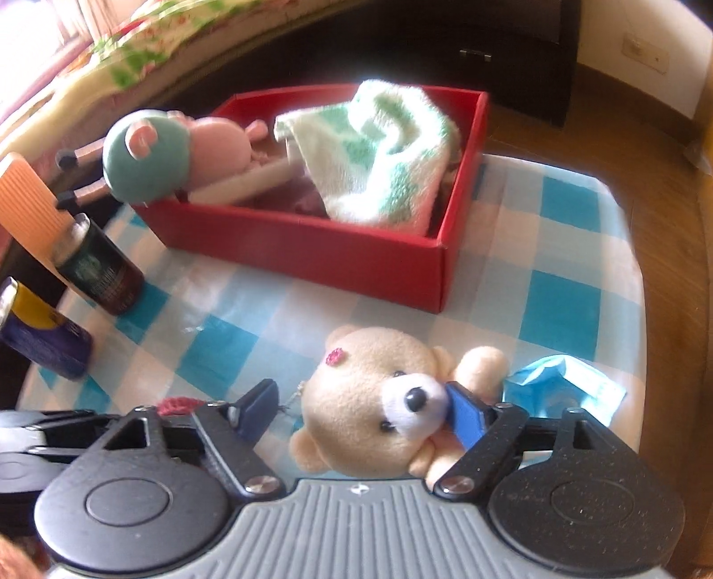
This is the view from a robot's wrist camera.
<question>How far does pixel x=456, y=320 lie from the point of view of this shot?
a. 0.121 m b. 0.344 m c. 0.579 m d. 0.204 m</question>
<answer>d</answer>
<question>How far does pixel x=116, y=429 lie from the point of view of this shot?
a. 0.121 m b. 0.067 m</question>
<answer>b</answer>
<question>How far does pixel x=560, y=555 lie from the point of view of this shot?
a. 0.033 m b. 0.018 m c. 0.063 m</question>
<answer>a</answer>
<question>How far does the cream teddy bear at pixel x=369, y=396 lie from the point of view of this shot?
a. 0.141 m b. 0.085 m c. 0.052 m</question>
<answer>a</answer>
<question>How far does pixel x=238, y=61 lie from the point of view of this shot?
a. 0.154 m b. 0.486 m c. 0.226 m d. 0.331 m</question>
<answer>b</answer>
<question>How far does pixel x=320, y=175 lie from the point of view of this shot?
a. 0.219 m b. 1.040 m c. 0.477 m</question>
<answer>a</answer>
